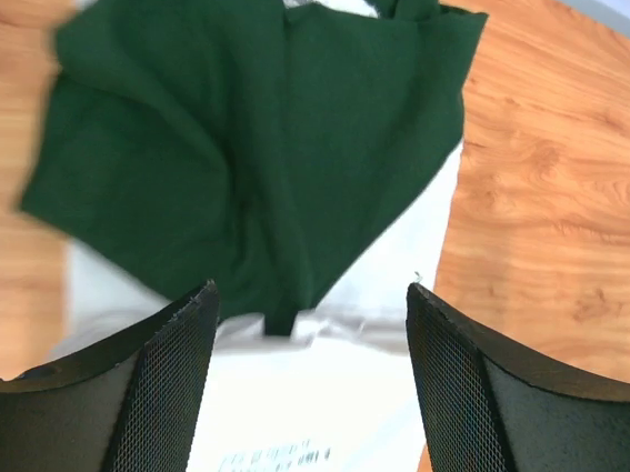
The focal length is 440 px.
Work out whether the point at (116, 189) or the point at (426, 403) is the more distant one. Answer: The point at (116, 189).
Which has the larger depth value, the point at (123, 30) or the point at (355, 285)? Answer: The point at (355, 285).
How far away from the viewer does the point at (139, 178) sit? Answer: Roughly 20.7 cm.
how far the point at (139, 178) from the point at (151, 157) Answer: Roughly 1.2 cm.
